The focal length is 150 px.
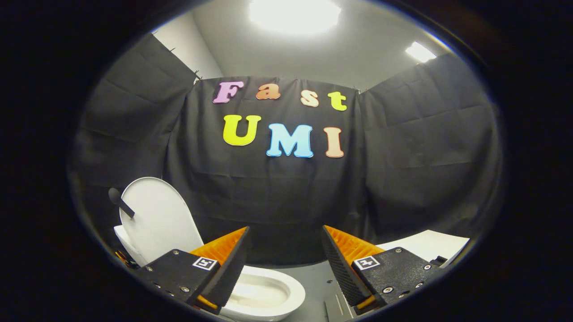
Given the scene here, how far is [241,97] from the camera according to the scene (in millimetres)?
1106

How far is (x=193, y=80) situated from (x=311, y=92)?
1297 millimetres

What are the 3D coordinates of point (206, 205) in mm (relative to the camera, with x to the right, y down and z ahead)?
(-621, 322, 915)

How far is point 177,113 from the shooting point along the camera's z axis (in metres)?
0.93

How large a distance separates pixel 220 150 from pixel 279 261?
1.12 metres

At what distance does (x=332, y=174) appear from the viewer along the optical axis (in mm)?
1097

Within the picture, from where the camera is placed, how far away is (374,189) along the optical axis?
922mm

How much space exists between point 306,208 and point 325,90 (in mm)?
1253

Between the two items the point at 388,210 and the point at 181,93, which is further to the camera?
the point at 181,93

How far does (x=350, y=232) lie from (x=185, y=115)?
1807mm

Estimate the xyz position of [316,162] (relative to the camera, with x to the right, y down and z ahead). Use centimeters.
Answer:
(18.8, -4.1, 109.6)

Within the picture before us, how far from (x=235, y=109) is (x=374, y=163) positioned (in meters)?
1.22

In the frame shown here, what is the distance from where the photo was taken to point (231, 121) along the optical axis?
3.457 feet

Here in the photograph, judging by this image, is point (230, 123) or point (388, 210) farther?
point (230, 123)

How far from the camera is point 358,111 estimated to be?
1189 mm

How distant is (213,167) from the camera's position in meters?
0.97

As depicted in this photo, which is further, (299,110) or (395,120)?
(299,110)

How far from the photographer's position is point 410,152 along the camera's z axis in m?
0.73

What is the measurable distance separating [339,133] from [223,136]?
0.94 m

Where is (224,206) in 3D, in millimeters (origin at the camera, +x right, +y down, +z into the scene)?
(-473, 324, 937)

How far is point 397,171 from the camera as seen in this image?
0.80 meters
